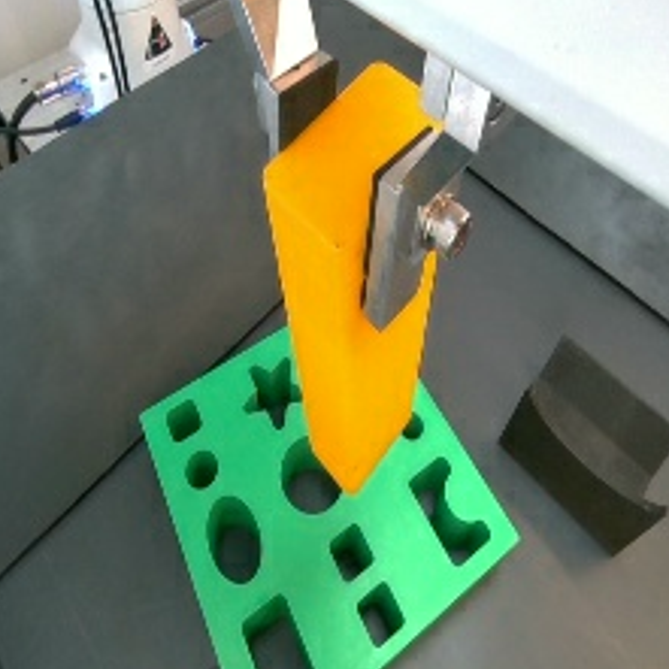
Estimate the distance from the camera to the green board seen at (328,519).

14.5 inches.

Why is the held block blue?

It isn't blue; it's orange-yellow.

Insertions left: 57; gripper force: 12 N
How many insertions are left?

57 insertions

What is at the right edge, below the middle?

It is a dark block with a curved, scooped-out face.

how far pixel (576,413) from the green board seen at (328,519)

10.7 inches.

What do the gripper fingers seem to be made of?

They seem to be made of metal.

